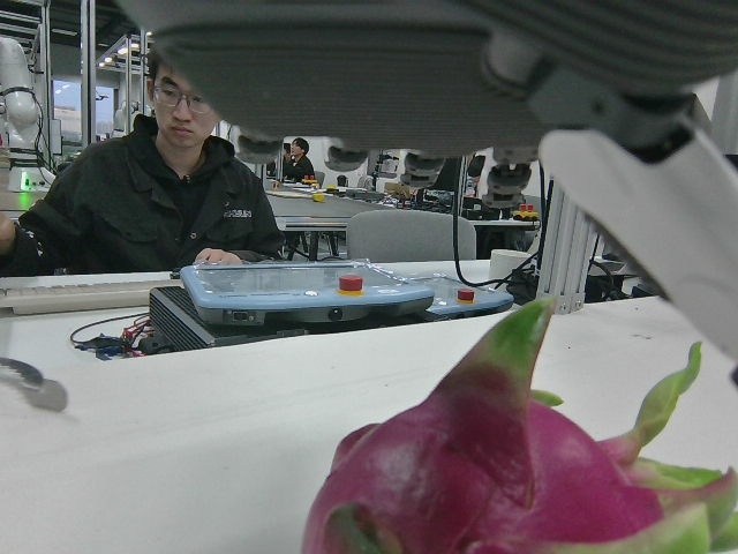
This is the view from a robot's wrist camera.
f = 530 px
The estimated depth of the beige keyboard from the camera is thirty-three inches.
